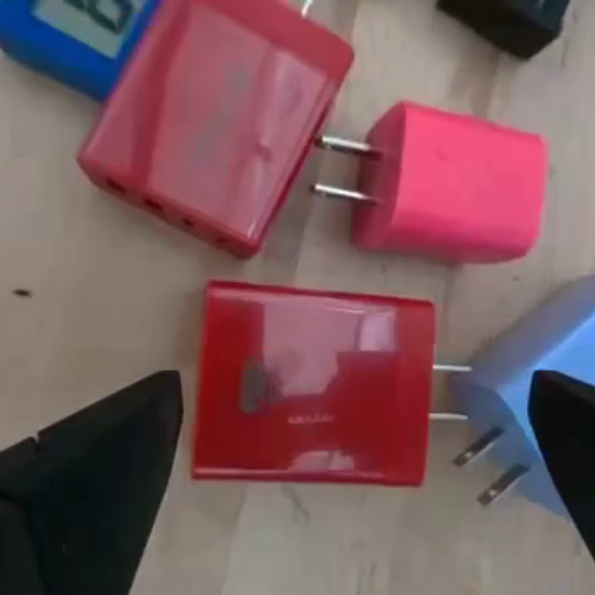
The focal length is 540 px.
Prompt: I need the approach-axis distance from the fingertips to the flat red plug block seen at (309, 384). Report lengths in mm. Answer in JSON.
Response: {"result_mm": 8}

